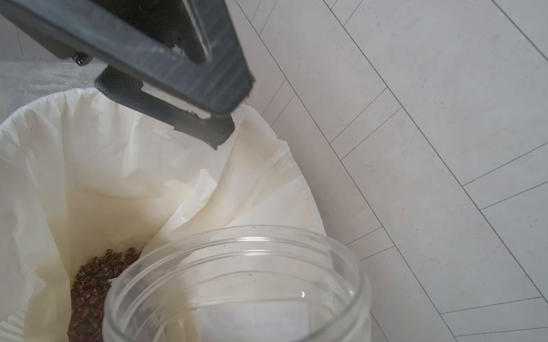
Question: Pixel [350, 214]: more than 30 inches from the lens or not?
Answer: No.

Question: Let me check the distance from pixel [467, 98] to pixel [389, 292]. Give it in inches. Just the number.
Answer: 12.7

Question: How far is pixel [2, 263] to pixel [462, 235] (inches)? Just the number.
Answer: 20.2

